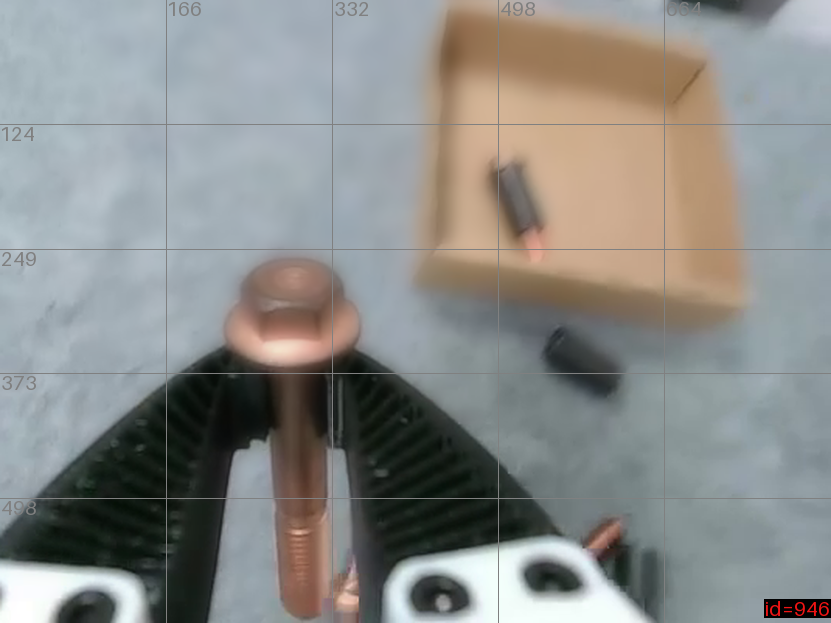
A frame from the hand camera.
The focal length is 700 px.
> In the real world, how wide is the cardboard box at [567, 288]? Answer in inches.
5.9 inches
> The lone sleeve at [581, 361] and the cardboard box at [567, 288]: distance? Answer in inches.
1.3 inches
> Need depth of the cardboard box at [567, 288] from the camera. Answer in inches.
12.8 inches
